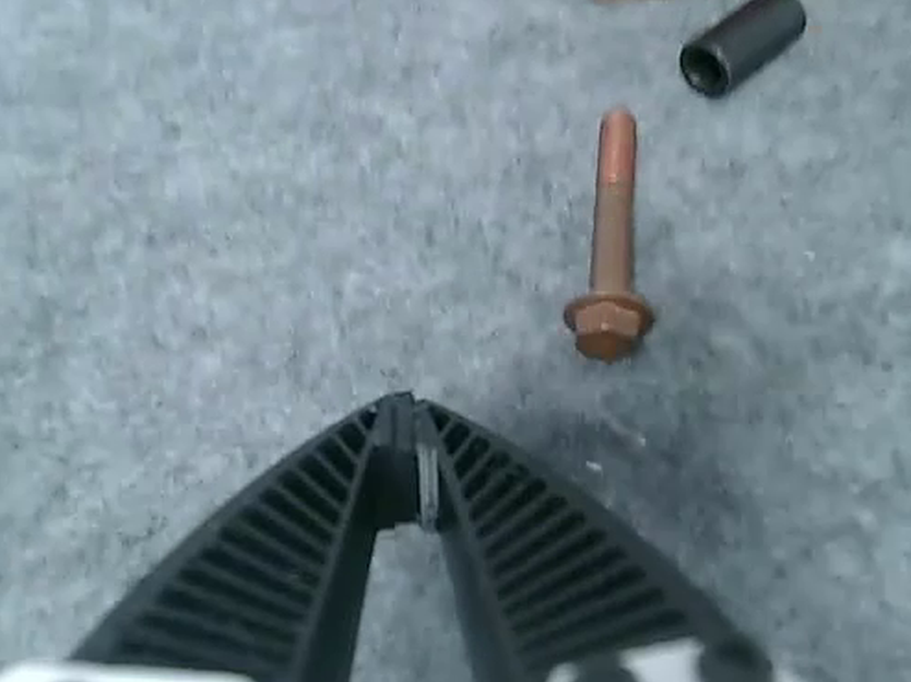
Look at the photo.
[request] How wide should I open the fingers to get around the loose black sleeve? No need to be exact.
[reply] About 2 cm.
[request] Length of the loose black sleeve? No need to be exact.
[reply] close to 4 cm
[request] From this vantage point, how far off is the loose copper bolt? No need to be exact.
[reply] Somewhere near 20 cm.
